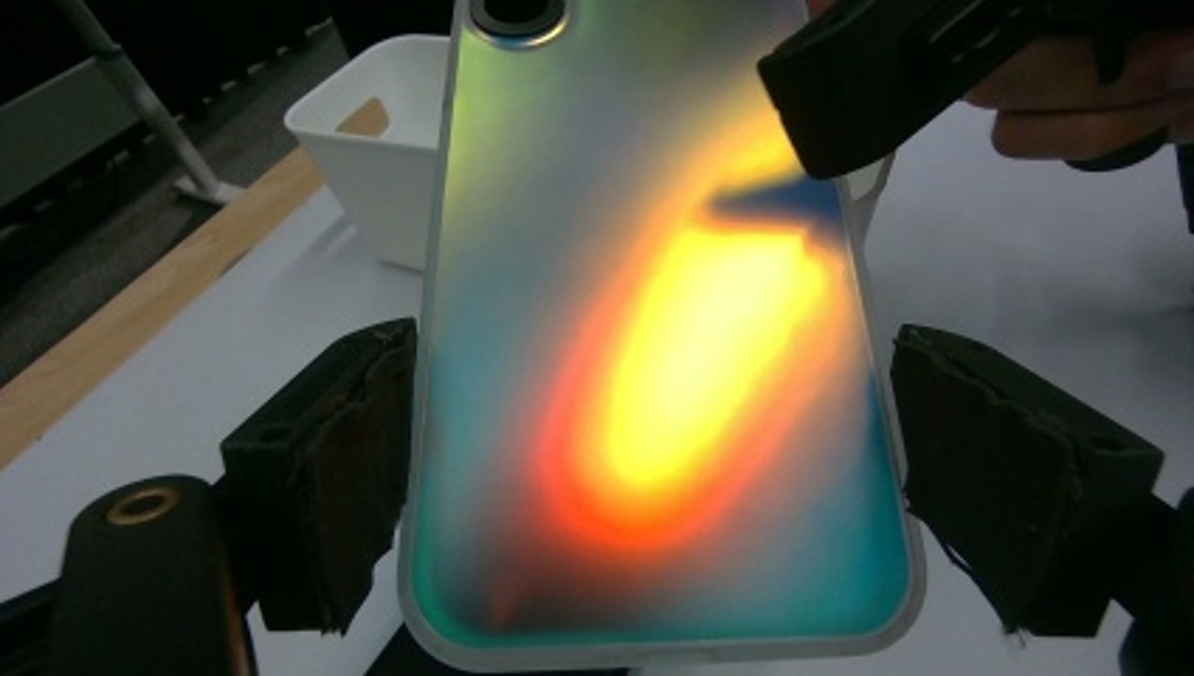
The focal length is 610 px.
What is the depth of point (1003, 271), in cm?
29.2
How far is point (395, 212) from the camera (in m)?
0.309
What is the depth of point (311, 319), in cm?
34.2
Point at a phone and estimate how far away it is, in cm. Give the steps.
Position in the image: (657, 519)
Edges: (423, 335), (868, 335)
Size in the image = 868 − 423 = 445 px
Physical size ≈ 6.5 cm
Depth = focal length × physical size / size in the image = 610 × 6.5 / 445 = 8.9 cm
